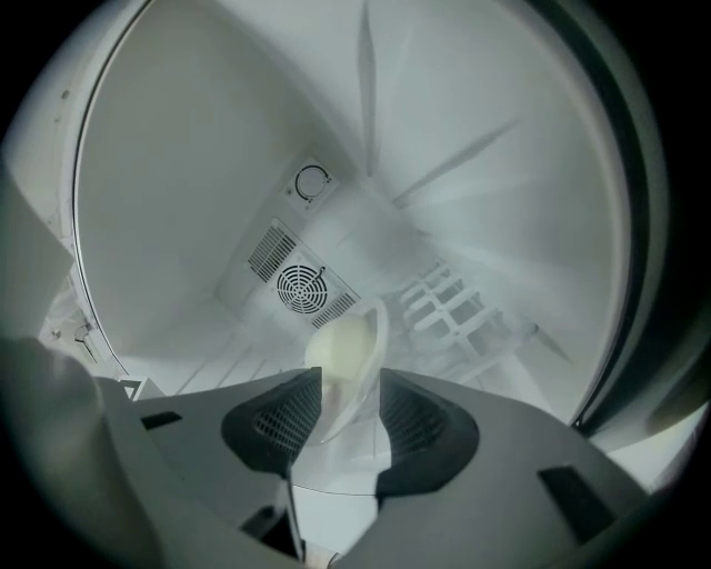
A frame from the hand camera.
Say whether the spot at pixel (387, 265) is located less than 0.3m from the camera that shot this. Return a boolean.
true
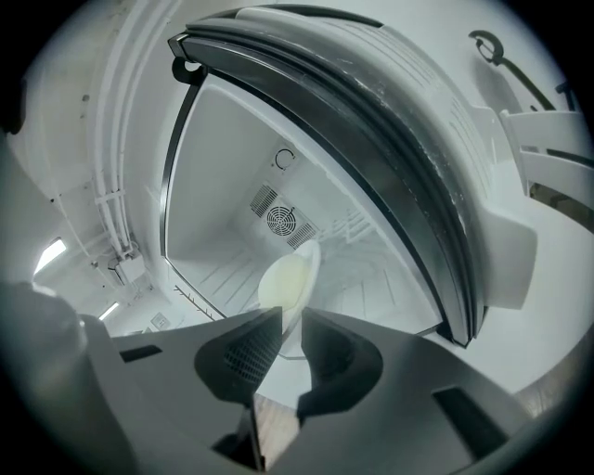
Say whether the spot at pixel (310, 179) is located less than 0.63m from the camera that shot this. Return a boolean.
true
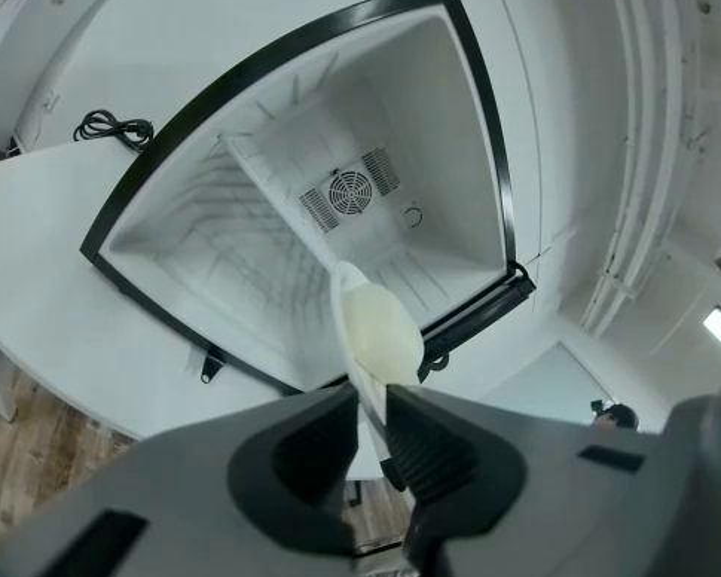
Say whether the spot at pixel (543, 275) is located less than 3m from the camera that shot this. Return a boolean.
true
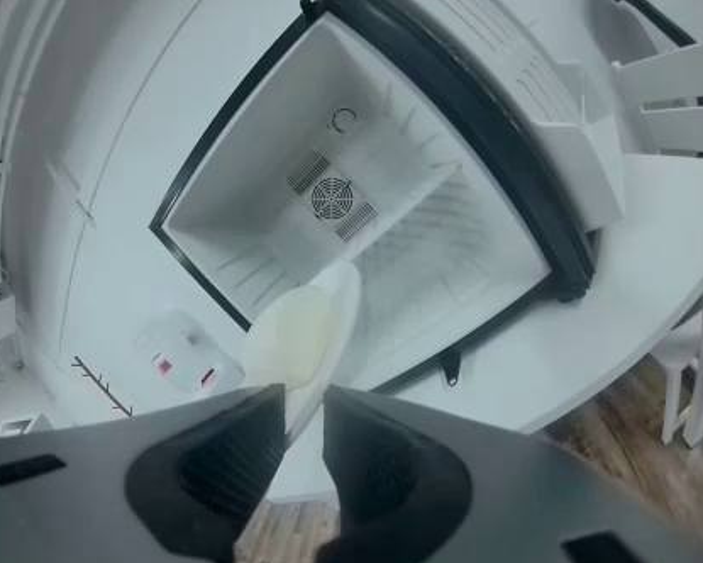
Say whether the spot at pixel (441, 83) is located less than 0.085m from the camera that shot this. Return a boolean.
false
